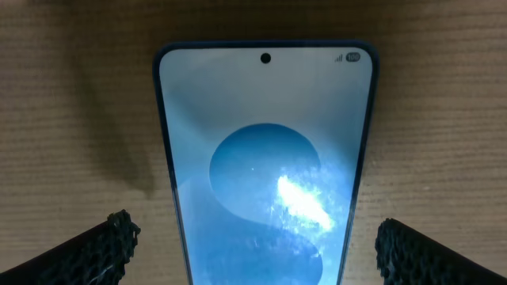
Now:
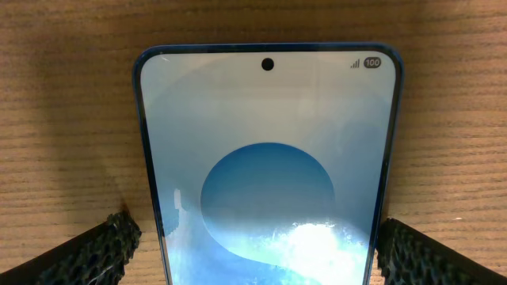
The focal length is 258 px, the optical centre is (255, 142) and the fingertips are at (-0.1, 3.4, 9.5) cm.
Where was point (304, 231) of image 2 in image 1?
[295, 198]
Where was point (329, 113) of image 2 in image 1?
[317, 99]
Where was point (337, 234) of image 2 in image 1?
[323, 200]
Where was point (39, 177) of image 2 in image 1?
[72, 152]
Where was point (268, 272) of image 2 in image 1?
[265, 232]
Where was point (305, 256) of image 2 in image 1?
[297, 218]
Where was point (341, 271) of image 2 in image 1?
[328, 230]
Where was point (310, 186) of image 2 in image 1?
[302, 160]
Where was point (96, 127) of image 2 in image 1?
[120, 111]
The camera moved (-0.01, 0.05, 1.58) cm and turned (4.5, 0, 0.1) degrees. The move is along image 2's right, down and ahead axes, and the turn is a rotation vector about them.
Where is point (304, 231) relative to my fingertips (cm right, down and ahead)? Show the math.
Match in image 1: (295, 198)
Lens distortion: small, but the point shifts too little to triangulate reliably
Estimated depth ≈ 8.8 cm
Right of the camera = (x - centre x) × depth / focal length = (304 - 255) × 8.8 / 258 = 1.7 cm
Down from the camera = (y - centre y) × depth / focal length = (231 - 142) × 8.8 / 258 = 3.0 cm
From the fingertips = (right, down, depth) - fingertips = (1.7, 3.0, 8.8) - (-0.1, 3.4, 9.5) = (1.8, -0.4, -0.7) cm
Would the fingertips close on that exact spot? yes
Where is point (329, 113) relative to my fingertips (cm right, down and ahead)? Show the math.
Match in image 1: (317, 99)
Lens distortion: small
Without the rotation = (317, 99) rotated by (-4.5, 0, -0.1) degrees = (316, 119)
Shift in x = 316 - 329 = -13 px
Pixels from centre = 316 - 255 = 61 px
Depth = (focal length × move right - pixels from centre × move ahead) / shift = (258 × (-0.01) - 61 × 1.58) / (-13) = (-2.58 - 96.38) / (-13) = -98.96 / (-13) = 7.6 cm
Right of the camera = (x - centre x) × depth / focal length = (329 - 255) × 7.6 / 258 = 2.2 cm
Down from the camera = (y - centre y) × depth / focal length = (113 - 142) × 7.6 / 258 = -0.9 cm
From the fingertips = (right, down, depth) - fingertips = (2.2, -0.9, 7.6) - (-0.1, 3.4, 9.5) = (2.3, -4.3, -1.9) cm
Would the fingertips close on that exact spot? no
